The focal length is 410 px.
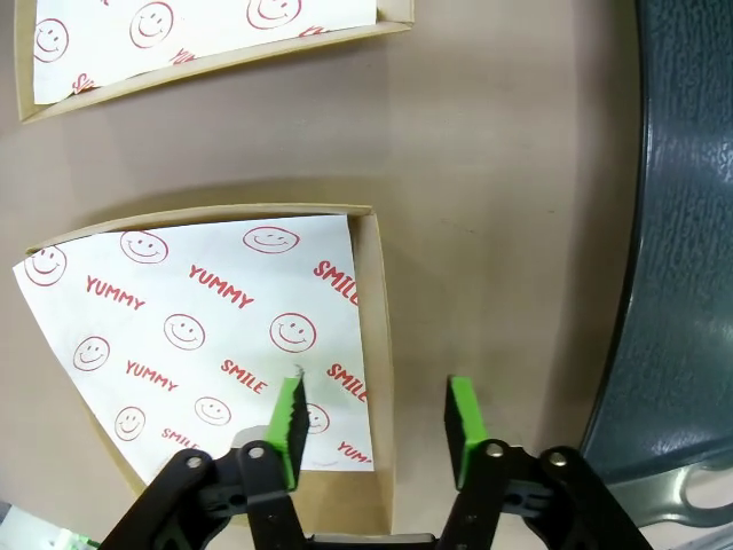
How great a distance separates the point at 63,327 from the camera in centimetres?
12.7

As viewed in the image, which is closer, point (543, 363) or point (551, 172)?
point (551, 172)

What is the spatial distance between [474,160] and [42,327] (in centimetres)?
16.6

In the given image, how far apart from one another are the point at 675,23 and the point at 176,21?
0.173m

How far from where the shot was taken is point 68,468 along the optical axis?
218mm

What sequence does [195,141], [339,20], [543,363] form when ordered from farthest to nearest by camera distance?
1. [543,363]
2. [195,141]
3. [339,20]

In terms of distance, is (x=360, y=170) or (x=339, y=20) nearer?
(x=339, y=20)

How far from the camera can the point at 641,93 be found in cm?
10.9

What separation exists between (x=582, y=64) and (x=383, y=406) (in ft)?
0.491

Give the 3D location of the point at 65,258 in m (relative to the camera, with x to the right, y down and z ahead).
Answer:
(-0.109, -0.010, 0.122)

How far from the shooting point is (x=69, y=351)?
13.0cm

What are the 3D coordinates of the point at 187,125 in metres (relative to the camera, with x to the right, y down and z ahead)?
(-0.063, -0.056, 0.129)

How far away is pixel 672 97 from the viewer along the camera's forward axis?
0.107 meters

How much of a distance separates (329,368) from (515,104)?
0.394 ft

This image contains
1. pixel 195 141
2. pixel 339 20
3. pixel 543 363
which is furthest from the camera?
pixel 543 363

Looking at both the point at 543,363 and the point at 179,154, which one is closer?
the point at 179,154

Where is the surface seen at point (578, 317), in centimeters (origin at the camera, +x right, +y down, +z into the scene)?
(8.4, 1.3, 14.9)

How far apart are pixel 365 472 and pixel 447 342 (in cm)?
8.1

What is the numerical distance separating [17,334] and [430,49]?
0.247m

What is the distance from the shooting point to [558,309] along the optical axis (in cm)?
14.9

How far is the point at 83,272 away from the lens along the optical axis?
0.420 ft

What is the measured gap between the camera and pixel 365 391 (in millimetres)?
168

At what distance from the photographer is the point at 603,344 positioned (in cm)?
15.4
